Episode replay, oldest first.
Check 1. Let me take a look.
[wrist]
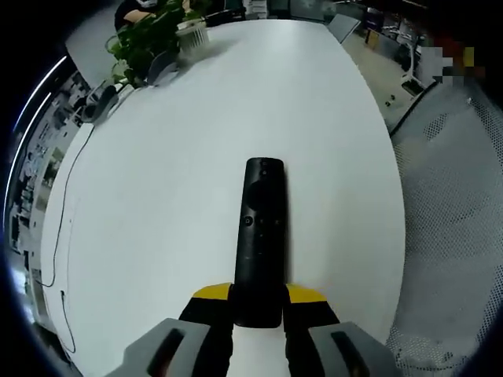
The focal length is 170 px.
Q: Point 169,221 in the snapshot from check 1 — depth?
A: 16.4 cm
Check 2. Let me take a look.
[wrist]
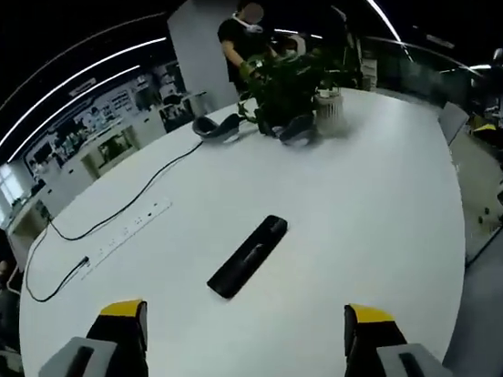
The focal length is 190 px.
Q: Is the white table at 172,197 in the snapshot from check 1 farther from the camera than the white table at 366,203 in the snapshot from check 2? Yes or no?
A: No
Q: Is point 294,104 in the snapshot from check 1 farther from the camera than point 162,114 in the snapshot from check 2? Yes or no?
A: No
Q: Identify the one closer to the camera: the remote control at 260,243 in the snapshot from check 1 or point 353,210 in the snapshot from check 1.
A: The remote control at 260,243 in the snapshot from check 1
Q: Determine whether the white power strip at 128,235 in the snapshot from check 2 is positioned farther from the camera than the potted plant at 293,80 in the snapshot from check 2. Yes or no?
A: No
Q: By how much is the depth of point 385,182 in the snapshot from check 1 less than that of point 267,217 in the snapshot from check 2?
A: 15.7 cm
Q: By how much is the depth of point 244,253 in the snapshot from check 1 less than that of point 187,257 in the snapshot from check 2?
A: 16.7 cm
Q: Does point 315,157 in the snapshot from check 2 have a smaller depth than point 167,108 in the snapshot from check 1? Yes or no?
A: No
